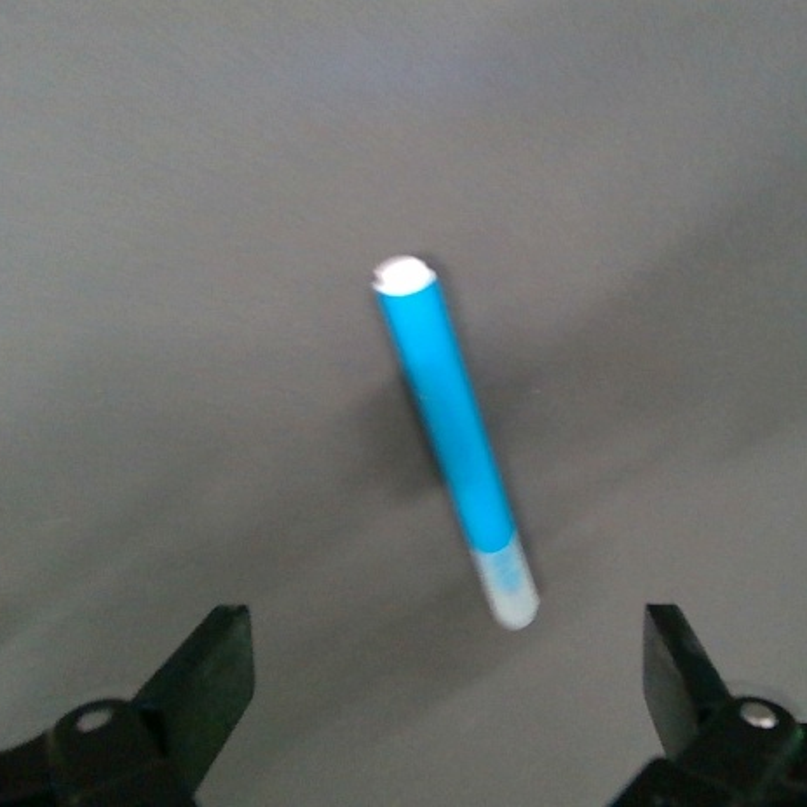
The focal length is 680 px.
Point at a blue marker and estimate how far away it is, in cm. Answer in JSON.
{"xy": [410, 293], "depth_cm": 18.1}
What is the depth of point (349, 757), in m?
0.269
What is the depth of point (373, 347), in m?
0.198
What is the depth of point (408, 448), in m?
0.214
